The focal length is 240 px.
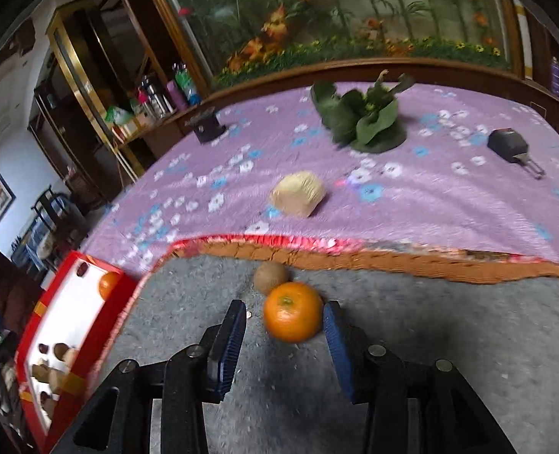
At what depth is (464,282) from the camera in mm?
107

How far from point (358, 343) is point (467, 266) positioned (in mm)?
96

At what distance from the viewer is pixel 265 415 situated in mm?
98

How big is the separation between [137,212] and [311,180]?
0.312 m

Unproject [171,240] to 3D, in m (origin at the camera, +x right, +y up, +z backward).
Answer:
(-0.123, -0.014, -0.249)

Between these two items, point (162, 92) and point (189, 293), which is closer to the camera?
point (189, 293)

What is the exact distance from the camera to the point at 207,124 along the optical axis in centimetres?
43.8

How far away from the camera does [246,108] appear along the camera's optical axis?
0.564 m

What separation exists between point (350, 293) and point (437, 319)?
0.185 feet

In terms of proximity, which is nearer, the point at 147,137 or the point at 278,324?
the point at 278,324

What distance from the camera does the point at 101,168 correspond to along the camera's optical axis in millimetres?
2963

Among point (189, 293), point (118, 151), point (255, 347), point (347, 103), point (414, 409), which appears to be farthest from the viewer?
point (118, 151)

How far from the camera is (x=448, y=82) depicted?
73.4 cm

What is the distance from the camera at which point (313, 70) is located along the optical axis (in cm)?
97.4

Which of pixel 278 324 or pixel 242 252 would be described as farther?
pixel 242 252

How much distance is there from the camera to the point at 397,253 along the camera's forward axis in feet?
0.447

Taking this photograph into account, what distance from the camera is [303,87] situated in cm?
107.0

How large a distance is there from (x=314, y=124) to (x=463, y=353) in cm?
35.5

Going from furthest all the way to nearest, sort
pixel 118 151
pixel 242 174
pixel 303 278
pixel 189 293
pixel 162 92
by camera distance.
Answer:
1. pixel 118 151
2. pixel 162 92
3. pixel 242 174
4. pixel 189 293
5. pixel 303 278

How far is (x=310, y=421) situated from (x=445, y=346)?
3.27 inches

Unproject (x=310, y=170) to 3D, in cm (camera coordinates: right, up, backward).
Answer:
(3.3, 6.2, -25.1)

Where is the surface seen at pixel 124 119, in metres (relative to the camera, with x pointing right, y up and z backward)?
(-1.303, 0.939, -1.525)

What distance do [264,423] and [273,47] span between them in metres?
1.400
